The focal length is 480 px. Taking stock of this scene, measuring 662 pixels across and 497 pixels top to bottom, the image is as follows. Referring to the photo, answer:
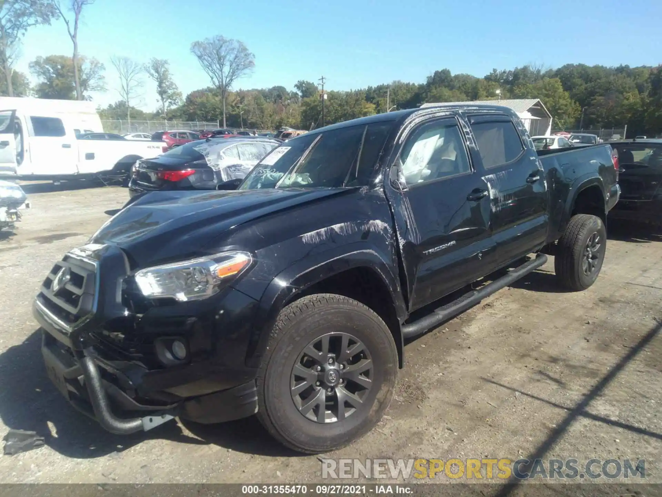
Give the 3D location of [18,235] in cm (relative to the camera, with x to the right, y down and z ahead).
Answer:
(-521, -22, 802)

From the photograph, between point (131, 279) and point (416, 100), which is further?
point (416, 100)

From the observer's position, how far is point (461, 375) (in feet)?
11.7

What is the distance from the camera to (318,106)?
5909 centimetres

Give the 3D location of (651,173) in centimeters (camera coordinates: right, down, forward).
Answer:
(499, -116, 747)

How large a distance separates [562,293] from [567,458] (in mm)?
3072

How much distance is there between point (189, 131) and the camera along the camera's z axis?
34.1 meters

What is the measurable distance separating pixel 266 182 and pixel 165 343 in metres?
1.94

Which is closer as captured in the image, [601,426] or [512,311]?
[601,426]

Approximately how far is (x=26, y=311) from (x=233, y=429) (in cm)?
294

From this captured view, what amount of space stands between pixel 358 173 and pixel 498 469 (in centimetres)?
196

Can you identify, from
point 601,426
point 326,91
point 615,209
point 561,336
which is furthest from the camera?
point 326,91

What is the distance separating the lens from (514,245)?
13.6 feet

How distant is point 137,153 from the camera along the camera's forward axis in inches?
590

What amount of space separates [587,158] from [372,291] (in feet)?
11.7

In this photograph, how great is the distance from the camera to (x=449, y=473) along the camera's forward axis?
101 inches

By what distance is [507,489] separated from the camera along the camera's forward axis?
7.95 feet

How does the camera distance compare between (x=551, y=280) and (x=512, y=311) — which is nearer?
(x=512, y=311)

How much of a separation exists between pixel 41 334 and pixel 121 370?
2.41 meters

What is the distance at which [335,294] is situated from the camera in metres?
2.87

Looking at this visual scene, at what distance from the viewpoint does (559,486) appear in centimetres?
244

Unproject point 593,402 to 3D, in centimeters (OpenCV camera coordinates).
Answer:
(173, 101, 316)

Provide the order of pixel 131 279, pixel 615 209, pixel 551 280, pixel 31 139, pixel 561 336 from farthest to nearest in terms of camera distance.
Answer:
pixel 31 139
pixel 615 209
pixel 551 280
pixel 561 336
pixel 131 279
